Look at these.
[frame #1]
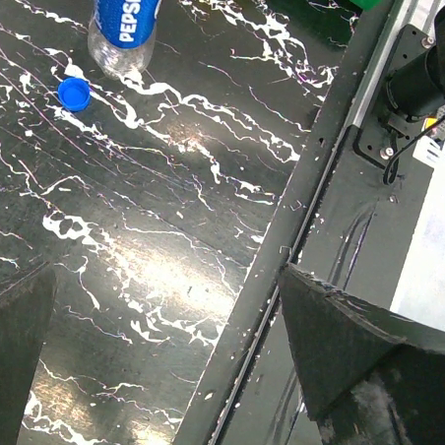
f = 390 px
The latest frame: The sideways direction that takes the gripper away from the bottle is right.
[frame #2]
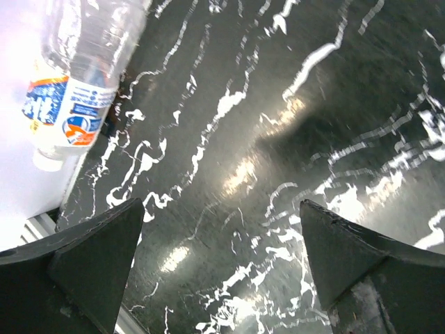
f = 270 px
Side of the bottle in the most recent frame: left.
